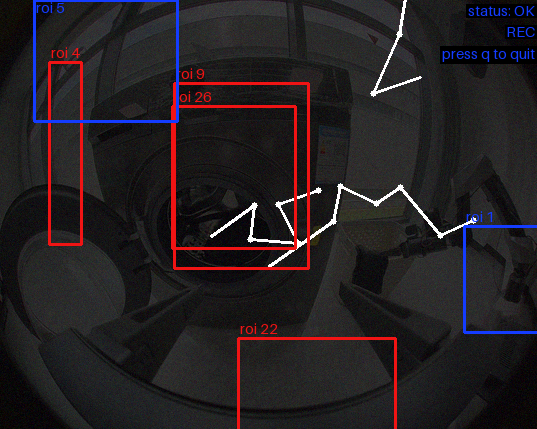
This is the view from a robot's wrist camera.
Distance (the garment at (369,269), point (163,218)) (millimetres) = 653
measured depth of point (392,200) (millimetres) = 1217
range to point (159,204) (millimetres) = 265
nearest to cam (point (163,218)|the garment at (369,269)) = point (163,218)
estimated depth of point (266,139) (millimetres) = 230
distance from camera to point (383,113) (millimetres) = 850
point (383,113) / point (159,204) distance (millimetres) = 1559
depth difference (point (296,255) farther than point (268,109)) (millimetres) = 141
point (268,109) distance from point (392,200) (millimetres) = 1638
